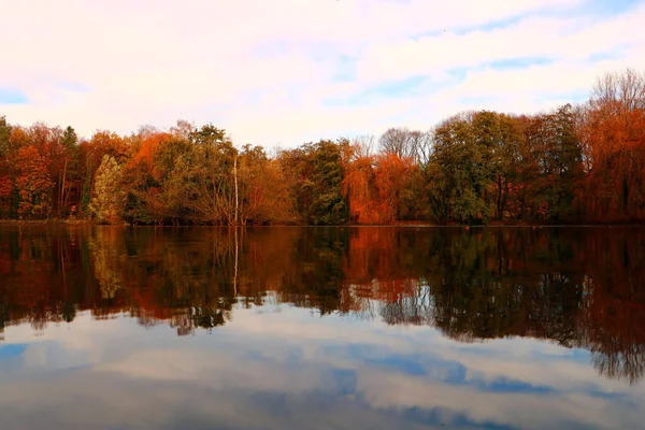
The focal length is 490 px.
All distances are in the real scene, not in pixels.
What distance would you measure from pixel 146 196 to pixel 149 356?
162 feet

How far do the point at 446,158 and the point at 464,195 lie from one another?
498 cm

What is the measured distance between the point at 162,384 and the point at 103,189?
6070cm

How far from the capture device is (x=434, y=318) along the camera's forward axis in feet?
28.5

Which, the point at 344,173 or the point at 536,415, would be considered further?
the point at 344,173

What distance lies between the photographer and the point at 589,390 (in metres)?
5.39

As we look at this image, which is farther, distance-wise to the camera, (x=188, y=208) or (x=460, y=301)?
(x=188, y=208)

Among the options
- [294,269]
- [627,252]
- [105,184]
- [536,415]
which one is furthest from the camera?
[105,184]

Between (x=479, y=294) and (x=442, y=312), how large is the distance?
205 cm

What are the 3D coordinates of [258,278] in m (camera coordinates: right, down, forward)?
(-1.74, 1.74, 13.28)

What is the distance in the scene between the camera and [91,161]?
233ft

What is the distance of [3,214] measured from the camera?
225 ft

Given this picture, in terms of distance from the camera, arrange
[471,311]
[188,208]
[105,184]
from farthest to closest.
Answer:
[105,184], [188,208], [471,311]

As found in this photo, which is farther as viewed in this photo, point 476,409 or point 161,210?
point 161,210

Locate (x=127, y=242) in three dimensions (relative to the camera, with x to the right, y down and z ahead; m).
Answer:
(-10.90, 1.53, 27.30)

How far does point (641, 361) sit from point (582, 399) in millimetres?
1719

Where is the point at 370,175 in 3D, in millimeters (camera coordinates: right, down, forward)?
(5265, -4319, 53781)

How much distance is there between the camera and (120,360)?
6.51 meters

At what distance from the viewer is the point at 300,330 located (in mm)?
8055

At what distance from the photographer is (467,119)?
68.3 meters

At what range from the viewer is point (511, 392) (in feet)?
17.7

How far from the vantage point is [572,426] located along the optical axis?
180 inches

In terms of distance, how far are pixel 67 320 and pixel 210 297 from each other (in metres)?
2.87
